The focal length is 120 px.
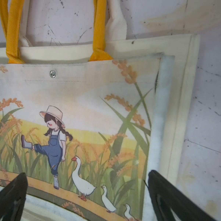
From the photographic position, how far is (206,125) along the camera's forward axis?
18.2 cm

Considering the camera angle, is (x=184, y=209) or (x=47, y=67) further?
(x=47, y=67)

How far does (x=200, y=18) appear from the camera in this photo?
171mm

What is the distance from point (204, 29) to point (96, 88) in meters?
0.14

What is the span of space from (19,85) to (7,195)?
189 mm

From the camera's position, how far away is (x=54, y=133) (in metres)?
0.21

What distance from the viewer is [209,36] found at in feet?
0.56

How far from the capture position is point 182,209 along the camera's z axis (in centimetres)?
7.2

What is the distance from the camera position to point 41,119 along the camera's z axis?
0.20 m

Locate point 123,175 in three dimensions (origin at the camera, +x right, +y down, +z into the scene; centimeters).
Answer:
(1.6, 8.6, 18.5)

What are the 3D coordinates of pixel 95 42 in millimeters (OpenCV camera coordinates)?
(-21, -82, 158)

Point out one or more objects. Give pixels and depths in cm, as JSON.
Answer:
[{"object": "plain cream bag", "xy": [186, 96], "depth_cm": 17.2}]

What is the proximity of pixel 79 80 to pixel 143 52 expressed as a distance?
0.09 meters

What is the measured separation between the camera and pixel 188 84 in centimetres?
16.9

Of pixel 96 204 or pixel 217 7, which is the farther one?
pixel 96 204

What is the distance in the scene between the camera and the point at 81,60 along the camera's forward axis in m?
0.19

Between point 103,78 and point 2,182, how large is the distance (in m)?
0.29

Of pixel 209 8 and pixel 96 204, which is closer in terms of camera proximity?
pixel 209 8
